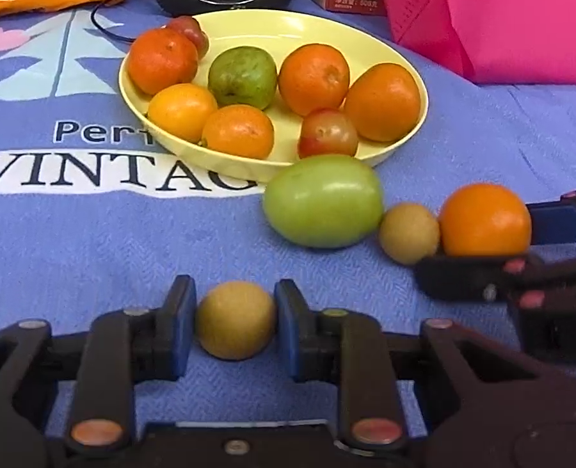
[request] please estimate depth for the green fruit @ (322, 201)
Measure in cm. Digits only.
[reply] 18.5
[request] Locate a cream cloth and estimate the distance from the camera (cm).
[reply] Not in view
[request] Tell me the distance from the viewpoint to the orange @ (485, 220). Measure in cm. Digits only.
[reply] 18.8
[request] What depth would a depth sensor at the camera report for the small tan fruit @ (409, 234) (cm)? Digits only.
[reply] 19.4
[request] depth of the point at (110, 167)
Measure in cm. Digits only.
[reply] 22.2
[request] Less than 5 centimeters between the lens and the point at (342, 322)?
[reply] No
[request] Find the yellow plate and give the pixel.
[reply] (349, 34)
